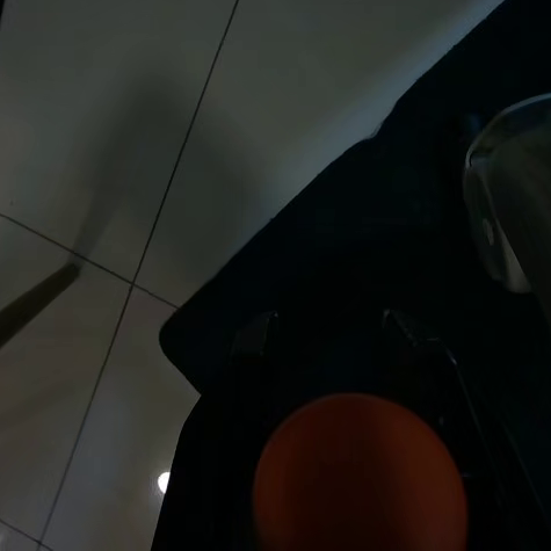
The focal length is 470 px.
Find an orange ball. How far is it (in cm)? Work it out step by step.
Location: (355, 476)
Opposite edges: (256, 472), (458, 472)
Size in the image = 458 - 256 = 202 px
True size: about 2.8 cm
Distance = focal length * true size / size in the image = 470 * 2.8 / 202 = 6.5 cm
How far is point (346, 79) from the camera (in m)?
0.510
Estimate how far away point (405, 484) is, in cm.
6.3
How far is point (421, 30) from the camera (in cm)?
48.3
